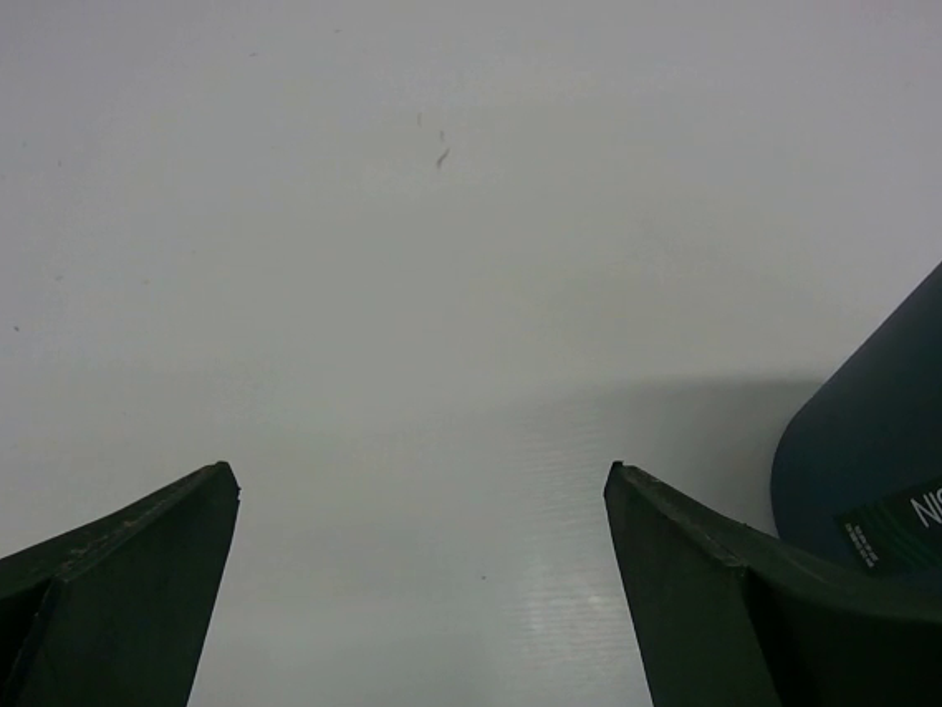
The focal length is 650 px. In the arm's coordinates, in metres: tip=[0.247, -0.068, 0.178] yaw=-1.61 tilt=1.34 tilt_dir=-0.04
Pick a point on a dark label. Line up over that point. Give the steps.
Dark label: pixel (914, 529)
Going straight down, the gripper lands at: (435, 606)
Offset right in the picture ≈ 0.155 m
Offset up in the picture ≈ 0.004 m
Picture right, in the arm's axes = (cos(yaw), sin(yaw)) = (cos(-1.61), sin(-1.61)) = (-0.039, -0.999)
Picture up, in the arm's axes = (-sin(yaw), cos(yaw)) = (0.999, -0.039)
Move = offset right × picture right + offset up × picture up = 0.155 × (-0.039, -0.999) + 0.004 × (0.999, -0.039) = (-0.002, -0.155) m
Target = tip + move = (0.247, -0.068) + (-0.002, -0.155) = (0.245, -0.223) m
Distance to move = √((-0.002)² + (-0.155)²) = 0.155 m
Already lined up (within 0.02 m)? 0.155 ≥ 0.02, so no
